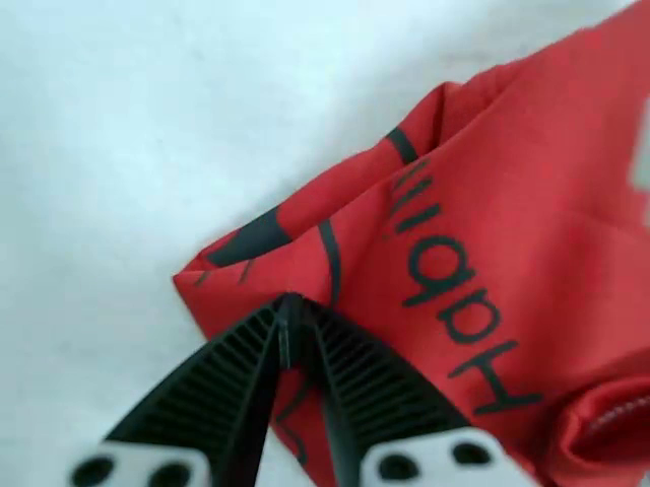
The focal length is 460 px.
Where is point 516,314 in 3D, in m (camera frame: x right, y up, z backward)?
(0.050, -0.018, -0.120)

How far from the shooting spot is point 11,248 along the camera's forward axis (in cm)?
15.0

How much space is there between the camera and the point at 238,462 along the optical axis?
0.275 feet

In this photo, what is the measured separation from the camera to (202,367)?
98 mm

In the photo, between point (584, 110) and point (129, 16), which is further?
point (129, 16)

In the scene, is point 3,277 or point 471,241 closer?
point 471,241

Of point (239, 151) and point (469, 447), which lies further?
point (239, 151)

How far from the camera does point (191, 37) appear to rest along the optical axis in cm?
13.3

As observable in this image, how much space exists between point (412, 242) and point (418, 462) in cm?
5.9

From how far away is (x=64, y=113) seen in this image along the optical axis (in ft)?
0.46

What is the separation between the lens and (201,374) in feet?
0.32

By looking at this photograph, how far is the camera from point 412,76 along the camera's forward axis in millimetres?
133

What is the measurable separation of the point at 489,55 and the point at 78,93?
121 millimetres

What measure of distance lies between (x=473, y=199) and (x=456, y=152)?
13mm

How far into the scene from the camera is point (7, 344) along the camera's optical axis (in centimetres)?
15.9

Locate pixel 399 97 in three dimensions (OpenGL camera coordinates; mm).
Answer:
(22, 43, -134)

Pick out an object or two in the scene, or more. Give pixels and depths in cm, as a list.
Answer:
- red shirt (488, 234): 11.5 cm

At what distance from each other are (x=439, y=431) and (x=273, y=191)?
87mm
